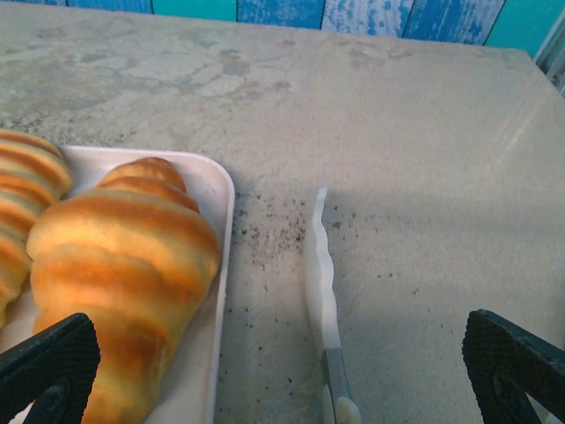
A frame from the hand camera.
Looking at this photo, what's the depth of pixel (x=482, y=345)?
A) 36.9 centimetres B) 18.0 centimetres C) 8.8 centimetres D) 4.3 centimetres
C
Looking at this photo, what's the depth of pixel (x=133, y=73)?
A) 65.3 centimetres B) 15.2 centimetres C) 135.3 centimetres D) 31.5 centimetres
D
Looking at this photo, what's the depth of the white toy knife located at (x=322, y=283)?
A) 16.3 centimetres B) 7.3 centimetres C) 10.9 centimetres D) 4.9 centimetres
A
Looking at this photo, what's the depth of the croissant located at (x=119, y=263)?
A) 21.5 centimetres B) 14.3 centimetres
B
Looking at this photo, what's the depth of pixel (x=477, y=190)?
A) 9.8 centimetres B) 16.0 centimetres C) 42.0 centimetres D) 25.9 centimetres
D
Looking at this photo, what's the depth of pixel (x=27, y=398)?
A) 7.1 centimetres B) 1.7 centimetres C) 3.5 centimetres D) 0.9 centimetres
A
